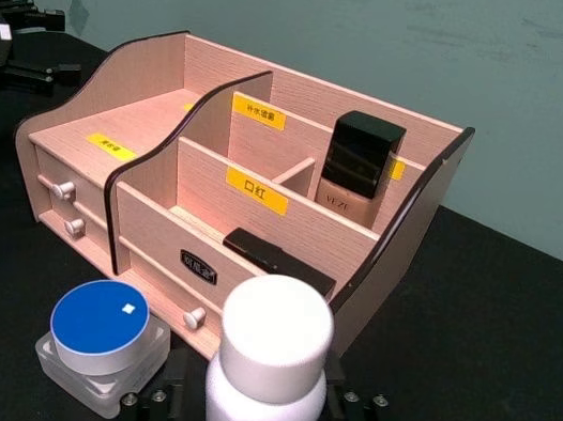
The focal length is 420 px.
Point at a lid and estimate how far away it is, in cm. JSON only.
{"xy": [276, 337], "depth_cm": 11.9}
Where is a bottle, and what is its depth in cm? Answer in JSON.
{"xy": [264, 386], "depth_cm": 11.9}
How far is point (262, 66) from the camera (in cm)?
36.4
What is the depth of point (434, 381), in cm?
28.6
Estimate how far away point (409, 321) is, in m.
0.33
